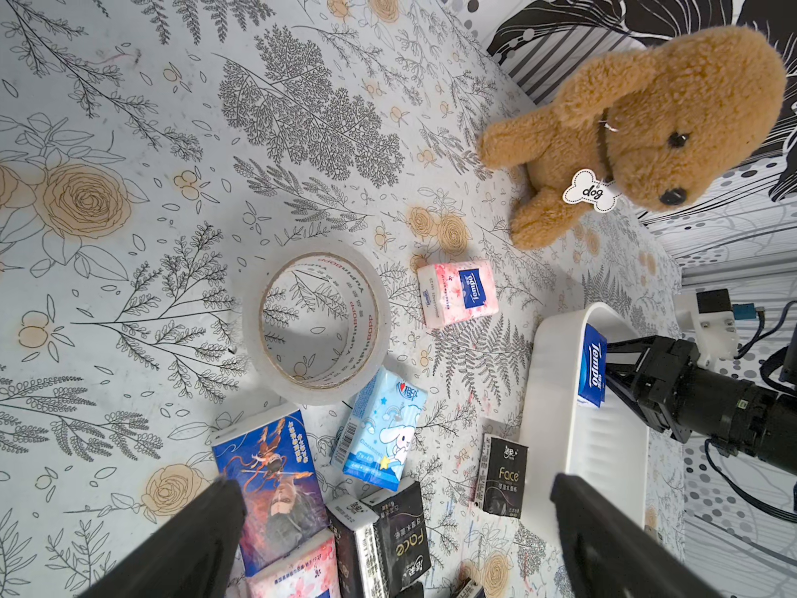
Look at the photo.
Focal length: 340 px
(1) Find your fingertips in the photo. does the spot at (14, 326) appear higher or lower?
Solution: The spot at (14, 326) is higher in the photo.
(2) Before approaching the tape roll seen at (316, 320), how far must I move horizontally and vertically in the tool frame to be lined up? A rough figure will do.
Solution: Shift 6 cm left and 4 cm down.
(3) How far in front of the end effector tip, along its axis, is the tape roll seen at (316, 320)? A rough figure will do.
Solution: About 16 cm along the axis.
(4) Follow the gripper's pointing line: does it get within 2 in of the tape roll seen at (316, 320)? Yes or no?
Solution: No
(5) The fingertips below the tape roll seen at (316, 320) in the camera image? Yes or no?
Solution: Yes.
